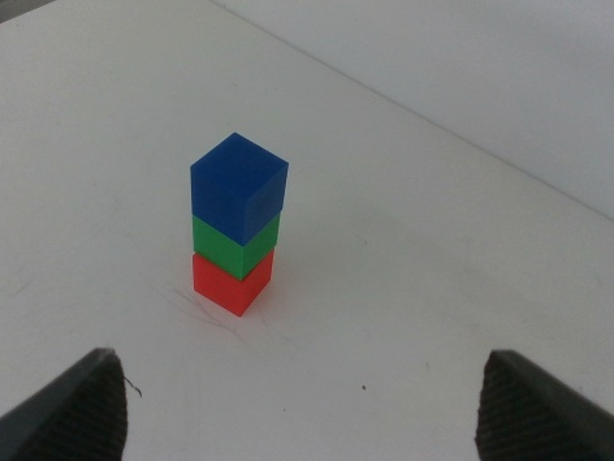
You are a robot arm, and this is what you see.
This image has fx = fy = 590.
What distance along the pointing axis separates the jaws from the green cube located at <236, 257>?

318 mm

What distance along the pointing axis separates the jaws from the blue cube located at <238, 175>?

300 mm

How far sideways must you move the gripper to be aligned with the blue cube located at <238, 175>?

left by 33 mm

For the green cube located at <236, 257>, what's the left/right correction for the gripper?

left by 38 mm

